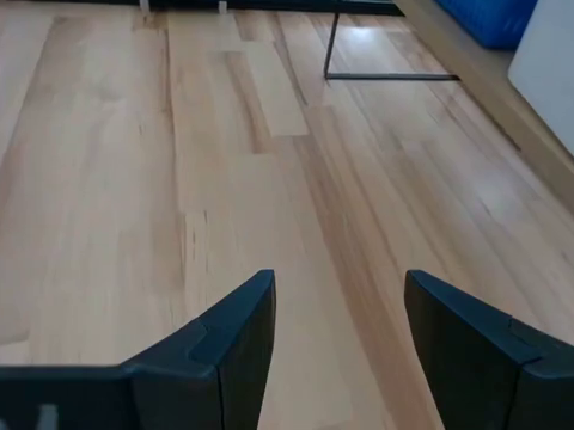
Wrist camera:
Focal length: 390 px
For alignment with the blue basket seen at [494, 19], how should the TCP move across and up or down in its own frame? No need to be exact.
It's 10 cm to the right and 8 cm up.
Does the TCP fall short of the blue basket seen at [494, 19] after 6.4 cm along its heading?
Yep.
